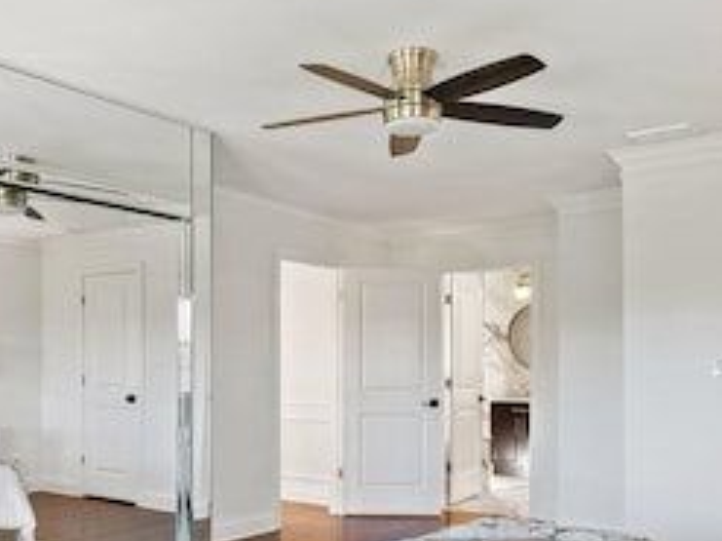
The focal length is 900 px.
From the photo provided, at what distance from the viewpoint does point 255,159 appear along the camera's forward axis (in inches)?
204

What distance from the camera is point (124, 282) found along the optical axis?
4299 millimetres

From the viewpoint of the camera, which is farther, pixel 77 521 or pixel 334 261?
pixel 334 261

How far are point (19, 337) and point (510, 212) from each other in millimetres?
4148

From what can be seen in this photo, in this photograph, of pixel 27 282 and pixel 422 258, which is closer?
pixel 27 282

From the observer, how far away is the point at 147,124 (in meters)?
4.34

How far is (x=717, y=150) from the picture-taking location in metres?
4.90

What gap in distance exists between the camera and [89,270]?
4.09 metres

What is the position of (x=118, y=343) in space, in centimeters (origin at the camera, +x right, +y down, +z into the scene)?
(-118, 36, 426)

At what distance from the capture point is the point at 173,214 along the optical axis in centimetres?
447

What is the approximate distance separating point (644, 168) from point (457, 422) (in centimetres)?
321

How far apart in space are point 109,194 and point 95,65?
662 millimetres

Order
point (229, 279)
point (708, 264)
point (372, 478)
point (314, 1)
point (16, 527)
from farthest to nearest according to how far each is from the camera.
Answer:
1. point (372, 478)
2. point (229, 279)
3. point (708, 264)
4. point (16, 527)
5. point (314, 1)

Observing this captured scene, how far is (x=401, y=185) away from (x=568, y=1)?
9.38 ft

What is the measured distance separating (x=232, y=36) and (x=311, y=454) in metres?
4.88

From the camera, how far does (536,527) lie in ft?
10.2

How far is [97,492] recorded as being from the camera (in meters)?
4.13

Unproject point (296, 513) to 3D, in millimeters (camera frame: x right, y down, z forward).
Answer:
(-522, 1927, 6957)

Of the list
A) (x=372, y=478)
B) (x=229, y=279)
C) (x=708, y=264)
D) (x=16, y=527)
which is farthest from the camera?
(x=372, y=478)

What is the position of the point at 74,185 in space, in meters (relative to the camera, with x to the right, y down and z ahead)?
(-1.27, -0.37, 3.94)

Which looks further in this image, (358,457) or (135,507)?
(358,457)

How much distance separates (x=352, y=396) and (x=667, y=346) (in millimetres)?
2810

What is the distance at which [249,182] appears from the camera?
18.8 feet
